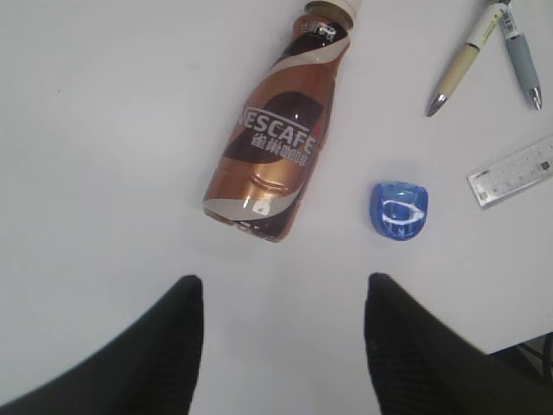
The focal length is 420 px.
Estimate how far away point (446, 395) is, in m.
0.067
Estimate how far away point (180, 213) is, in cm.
29.5
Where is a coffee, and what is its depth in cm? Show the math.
Position in the image: (281, 143)
Opposite edges: (250, 95), (329, 126)
Size in pixels = sqrt((329 - 250)^2 + (126 - 95)^2) = 85 px
Physical size ≈ 5.1 cm
Distance = focal length * physical size / size in pixels = 420 * 5.1 / 85 = 25.2 cm
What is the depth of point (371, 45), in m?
0.305
